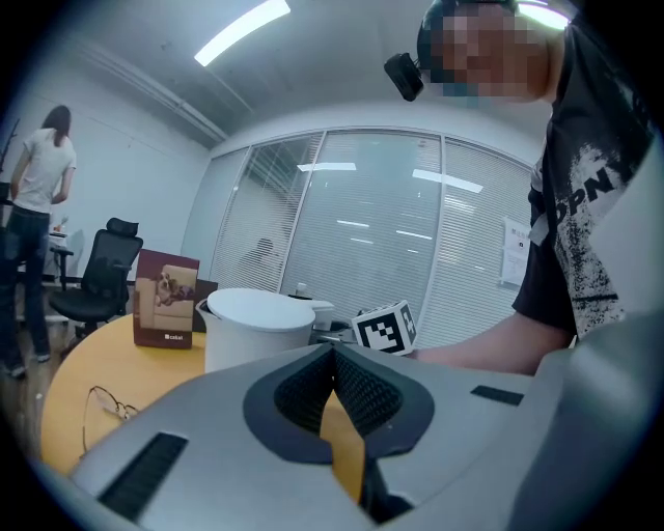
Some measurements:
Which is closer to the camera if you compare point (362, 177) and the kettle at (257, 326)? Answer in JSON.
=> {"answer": "kettle at (257, 326)"}
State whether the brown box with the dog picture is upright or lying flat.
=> The brown box is standing upright.
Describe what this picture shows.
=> A wide-angle view over a grey gripper shows a yellow table with a white container, a brown box and a patterned cube, with one person close by on the right and another standing near an office chair on the left.
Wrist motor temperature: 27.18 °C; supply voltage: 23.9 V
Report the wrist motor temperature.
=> 27.18 °C
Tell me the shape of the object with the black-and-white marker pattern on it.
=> It is shaped like a cube.
